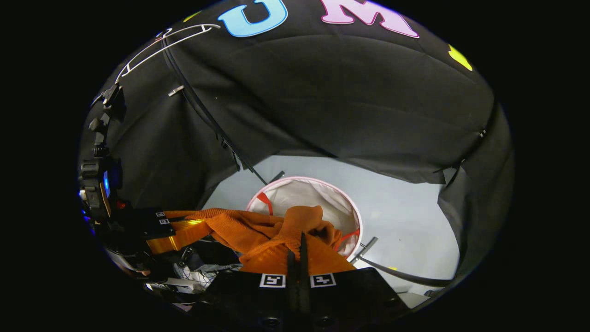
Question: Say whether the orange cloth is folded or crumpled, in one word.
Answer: Crumpled

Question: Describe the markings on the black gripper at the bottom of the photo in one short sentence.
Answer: It has small square black-and-white markers on it.

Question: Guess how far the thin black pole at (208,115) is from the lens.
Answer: 19.7 in.

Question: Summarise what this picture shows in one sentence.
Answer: A wide-angle view from a robot gripper shows an orange cloth draped over a round, white-lined container, with black fabric and colourful letters behind it.

